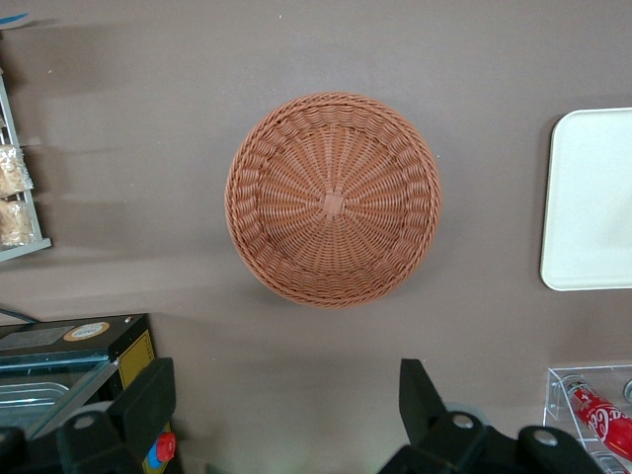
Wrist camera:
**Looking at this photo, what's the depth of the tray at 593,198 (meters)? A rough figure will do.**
The tray at 593,198 sits about 0.56 m away.

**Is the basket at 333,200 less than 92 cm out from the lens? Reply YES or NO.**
YES.

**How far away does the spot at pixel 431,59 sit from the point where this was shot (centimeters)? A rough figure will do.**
The spot at pixel 431,59 sits about 53 cm away.

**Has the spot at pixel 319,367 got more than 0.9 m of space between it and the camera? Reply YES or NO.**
NO.

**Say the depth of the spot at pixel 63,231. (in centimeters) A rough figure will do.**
It's 59 cm away.

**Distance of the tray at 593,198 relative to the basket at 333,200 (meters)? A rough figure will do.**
Best guess: 0.38 m.

